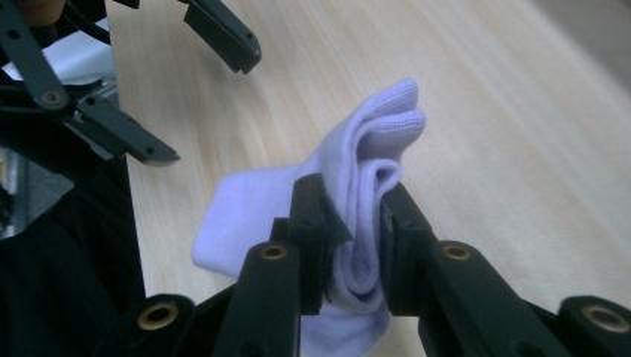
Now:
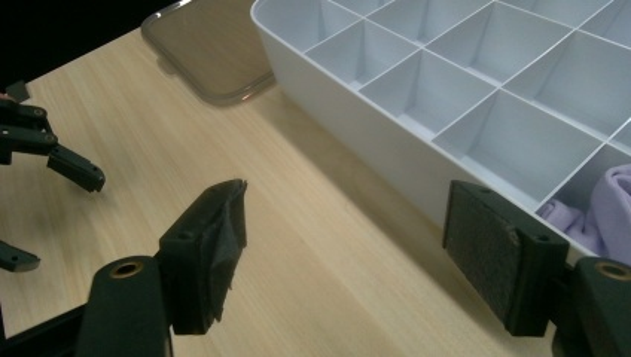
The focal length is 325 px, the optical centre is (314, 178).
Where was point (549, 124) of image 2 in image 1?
out of view
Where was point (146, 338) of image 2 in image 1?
on the gripper
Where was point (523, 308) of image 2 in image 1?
on the gripper
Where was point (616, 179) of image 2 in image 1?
out of view
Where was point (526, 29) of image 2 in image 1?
out of view
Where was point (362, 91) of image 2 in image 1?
out of view
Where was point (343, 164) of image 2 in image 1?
out of view
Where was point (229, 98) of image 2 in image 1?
out of view
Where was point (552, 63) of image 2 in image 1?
out of view
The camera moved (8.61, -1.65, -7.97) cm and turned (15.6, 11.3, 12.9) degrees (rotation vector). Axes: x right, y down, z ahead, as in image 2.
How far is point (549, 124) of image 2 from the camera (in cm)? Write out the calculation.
In image 1: out of view, so can't triangulate
Depth by eye: about 18.1 cm
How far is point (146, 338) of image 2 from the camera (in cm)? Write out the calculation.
In image 1: it moves with the camera, so can't triangulate
Depth by eye: about 4.7 cm
